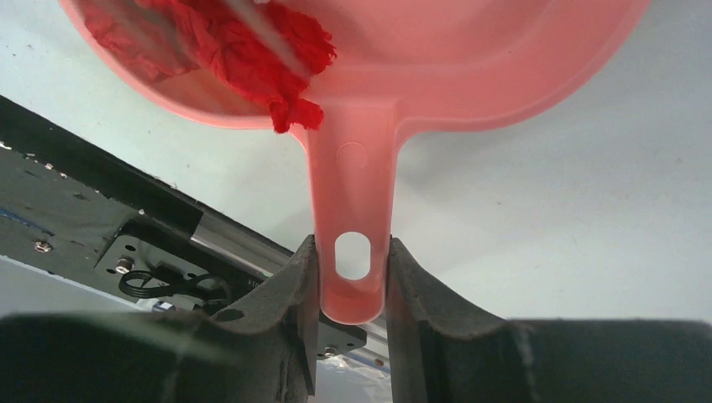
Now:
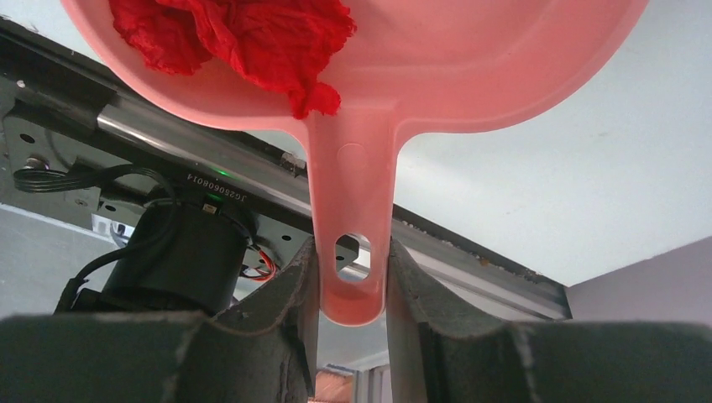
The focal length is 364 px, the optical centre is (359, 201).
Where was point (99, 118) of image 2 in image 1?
[192, 237]
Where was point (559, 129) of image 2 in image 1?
[533, 284]
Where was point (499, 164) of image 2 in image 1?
[489, 297]
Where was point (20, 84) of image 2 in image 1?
[141, 212]
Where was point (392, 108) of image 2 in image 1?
moved
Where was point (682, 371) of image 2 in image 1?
on the gripper
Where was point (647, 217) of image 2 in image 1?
hidden
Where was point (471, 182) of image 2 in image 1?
hidden
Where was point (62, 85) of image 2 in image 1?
[170, 212]
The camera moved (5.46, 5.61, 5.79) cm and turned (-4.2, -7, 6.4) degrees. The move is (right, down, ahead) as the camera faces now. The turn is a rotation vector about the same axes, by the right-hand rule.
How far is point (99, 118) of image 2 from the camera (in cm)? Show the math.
Same point in image 1: (192, 237)
Lens distortion: small
Without the rotation = (192, 237) rotated by (4.2, 7, -6.4) degrees = (247, 224)
Shift in x = 247 - 99 = 148 px
Pixels from centre = 247 - 359 = -112 px
Depth = (focal length * move right - pixels from centre * move ahead) / shift = (364 * 5.46 - (-112) * 5.79) / 148 = (1987.44 - (-648.48)) / 148 = 2635.92 / 148 = 17.8 cm
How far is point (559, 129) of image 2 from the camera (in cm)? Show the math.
Same point in image 1: (533, 284)
Lens distortion: small
Without the rotation = (533, 284) rotated by (4.2, 7, -6.4) degrees = (596, 238)
Shift in y = 238 - 129 = 109 px
Pixels from centre = 238 - 201 = 37 px
Depth = (focal length * move down - pixels from centre * move ahead) / shift = (364 * 5.61 - 37 * 5.79) / 109 = (2042.04 - 214.23) / 109 = 1827.81 / 109 = 16.8 cm
